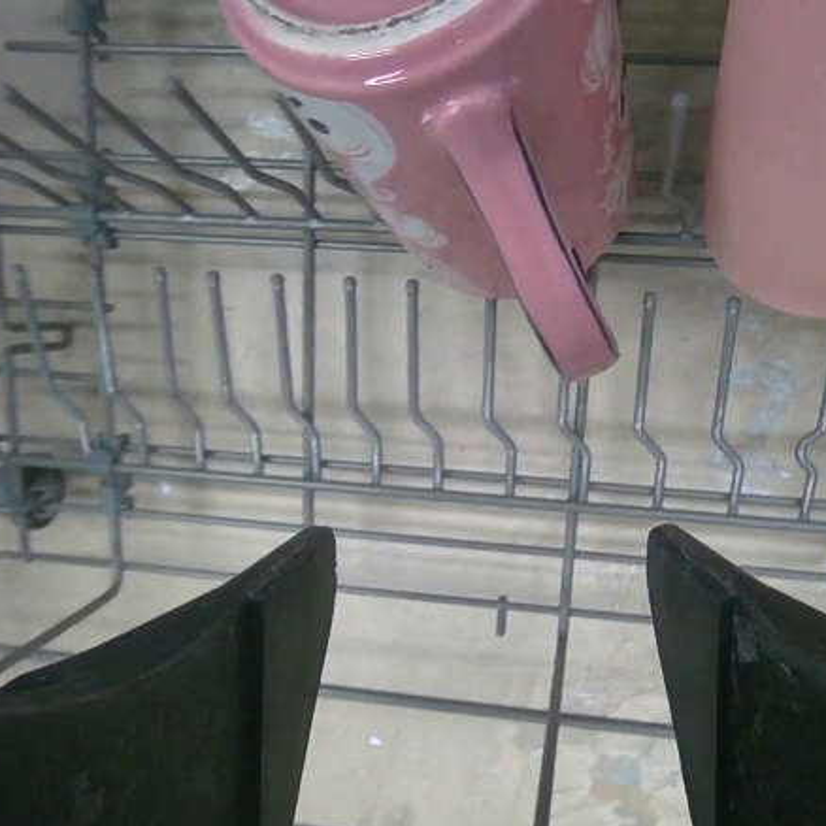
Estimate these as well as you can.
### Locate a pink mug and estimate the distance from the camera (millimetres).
[447, 114], 153 mm

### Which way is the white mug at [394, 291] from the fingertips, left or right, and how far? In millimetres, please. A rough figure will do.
no white mug in view

